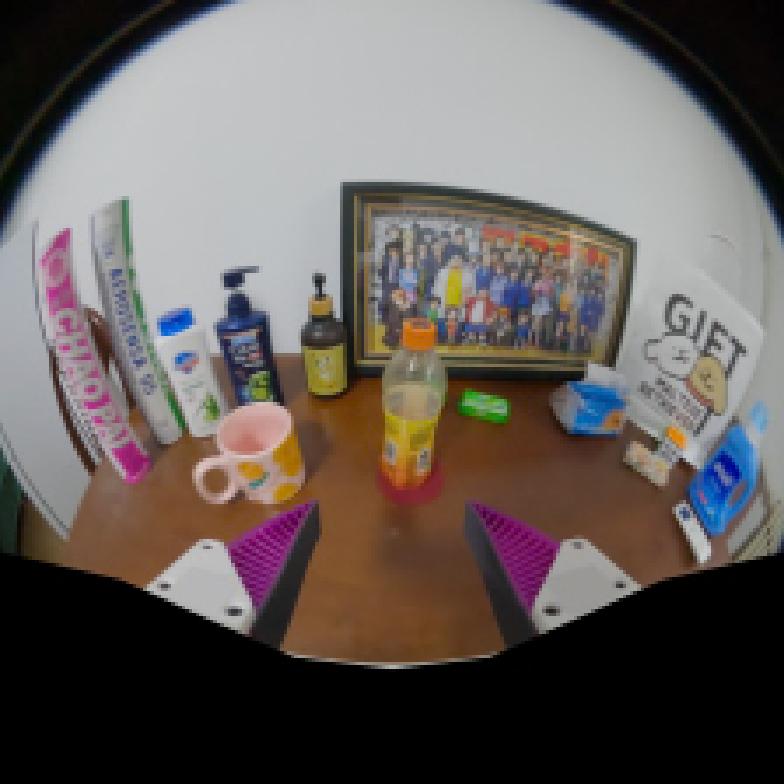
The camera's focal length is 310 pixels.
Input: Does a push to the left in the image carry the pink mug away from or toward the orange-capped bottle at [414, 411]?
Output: away from
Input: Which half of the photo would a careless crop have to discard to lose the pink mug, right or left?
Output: left
